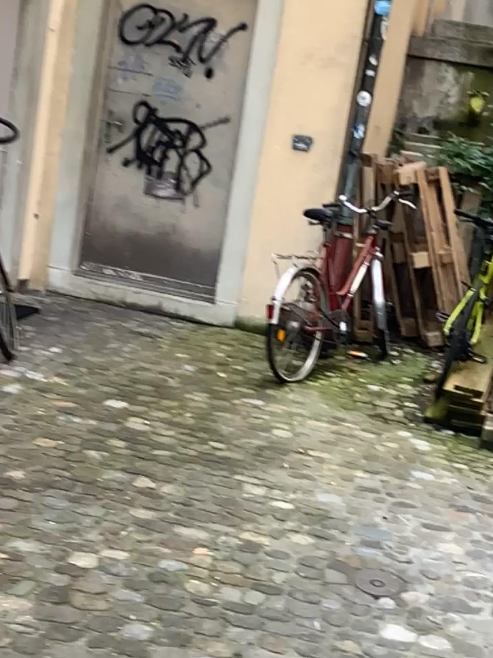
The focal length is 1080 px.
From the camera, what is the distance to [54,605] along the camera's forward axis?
10.2 ft

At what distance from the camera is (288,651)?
3004 millimetres

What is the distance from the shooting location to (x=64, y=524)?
364 cm

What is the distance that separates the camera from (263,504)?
403cm

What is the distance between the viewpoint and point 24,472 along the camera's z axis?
401 centimetres
